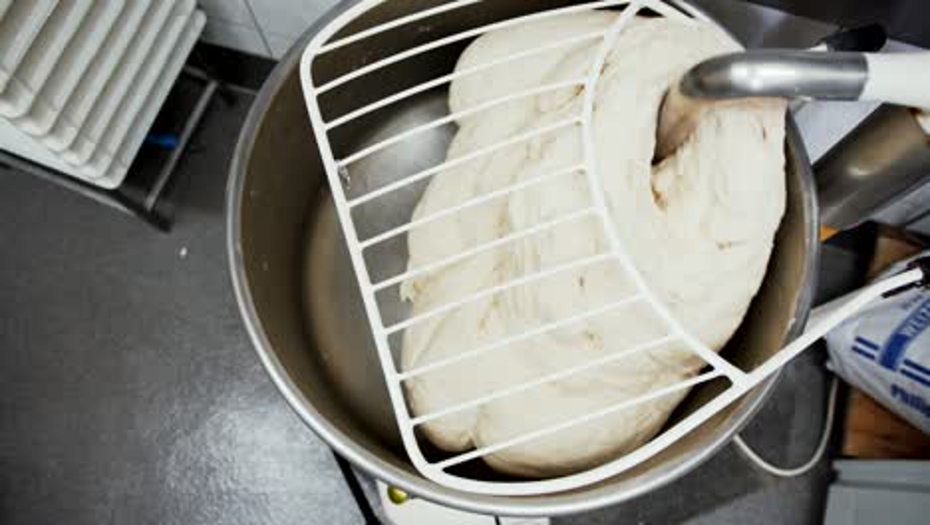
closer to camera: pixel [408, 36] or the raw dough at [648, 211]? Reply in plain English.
In the depth comparison of pixel [408, 36] and the raw dough at [648, 211], the closer one is the raw dough at [648, 211].

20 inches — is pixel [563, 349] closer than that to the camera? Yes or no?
No

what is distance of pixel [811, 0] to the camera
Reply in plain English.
Pixel [811, 0] lies at roughly 32.9 inches from the camera.

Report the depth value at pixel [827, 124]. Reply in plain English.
Pixel [827, 124] sits 41.3 inches from the camera.

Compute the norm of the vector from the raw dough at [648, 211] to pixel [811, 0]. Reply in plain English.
A string stretched from the raw dough at [648, 211] to pixel [811, 0] would measure 10.6 inches.

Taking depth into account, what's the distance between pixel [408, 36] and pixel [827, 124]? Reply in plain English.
Measured in 3D, the distance from pixel [408, 36] to pixel [827, 124] is 20.4 inches.

